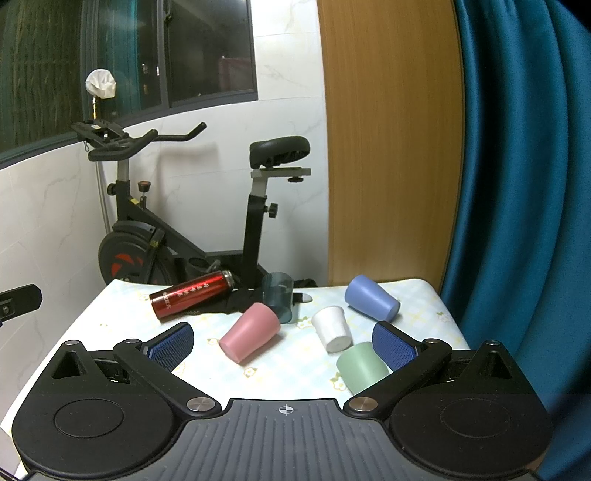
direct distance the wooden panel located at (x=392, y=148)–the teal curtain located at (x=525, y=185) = 0.259 metres
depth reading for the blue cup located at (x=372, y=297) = 0.462 metres
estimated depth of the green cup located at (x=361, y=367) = 0.328 metres
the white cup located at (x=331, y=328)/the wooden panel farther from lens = the wooden panel
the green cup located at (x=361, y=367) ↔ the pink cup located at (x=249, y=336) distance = 0.168 metres
